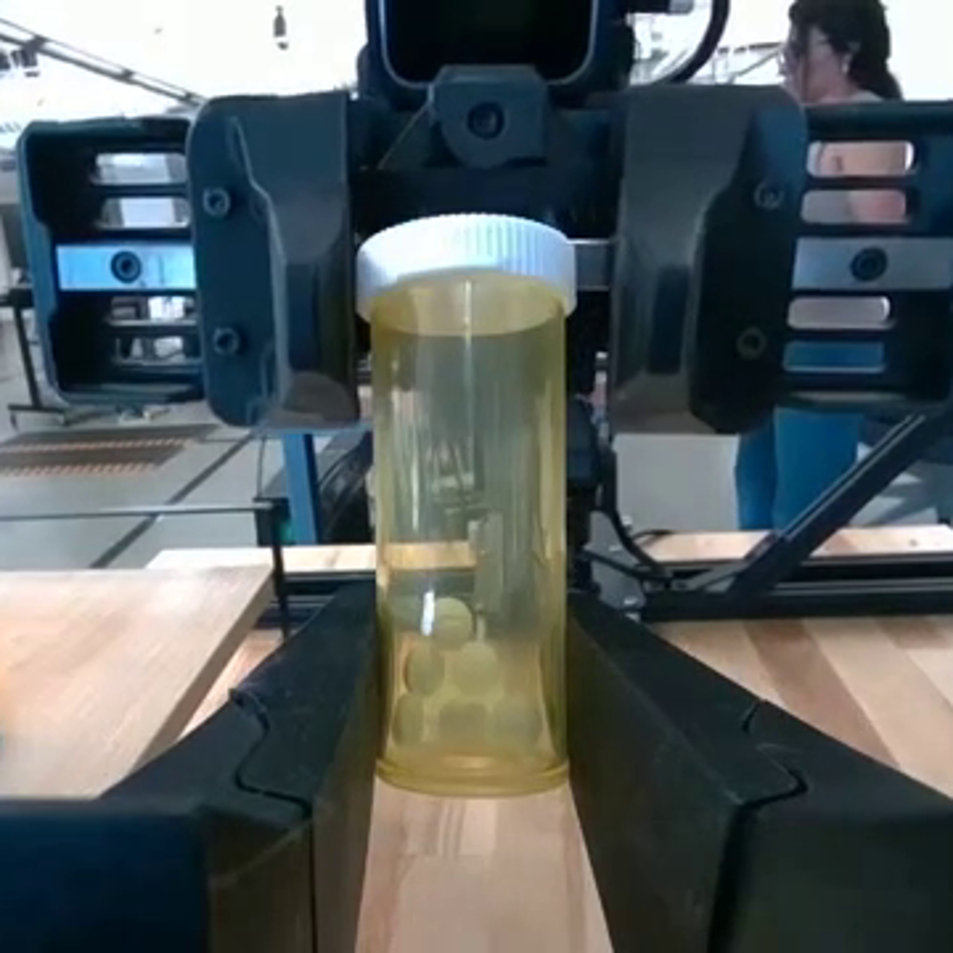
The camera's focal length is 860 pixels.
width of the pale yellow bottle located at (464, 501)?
Roughly 2.4 centimeters.

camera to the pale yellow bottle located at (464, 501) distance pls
Roughly 10.6 centimeters.

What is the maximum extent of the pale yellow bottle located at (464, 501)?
Roughly 7.2 centimeters.

